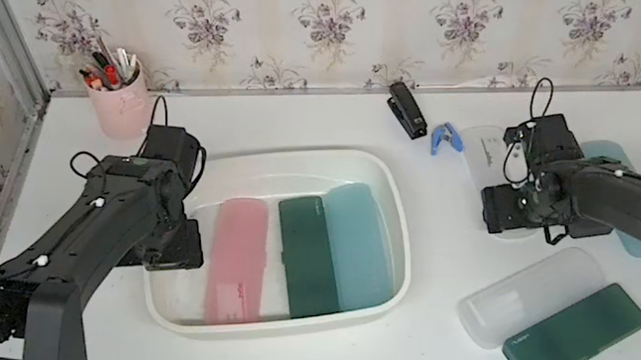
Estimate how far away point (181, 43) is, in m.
1.188
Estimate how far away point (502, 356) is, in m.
0.918
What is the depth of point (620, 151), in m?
1.129
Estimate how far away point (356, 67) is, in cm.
123.3
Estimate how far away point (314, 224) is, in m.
1.022
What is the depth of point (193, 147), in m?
0.794
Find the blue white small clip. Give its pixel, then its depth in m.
(446, 130), 1.156 m
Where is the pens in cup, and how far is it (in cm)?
(102, 73), 108.3 cm
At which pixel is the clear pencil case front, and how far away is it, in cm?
(492, 314), 94.2 cm
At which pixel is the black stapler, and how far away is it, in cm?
(401, 99), 117.0 cm
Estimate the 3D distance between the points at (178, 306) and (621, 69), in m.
0.882
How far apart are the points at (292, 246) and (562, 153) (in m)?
0.397
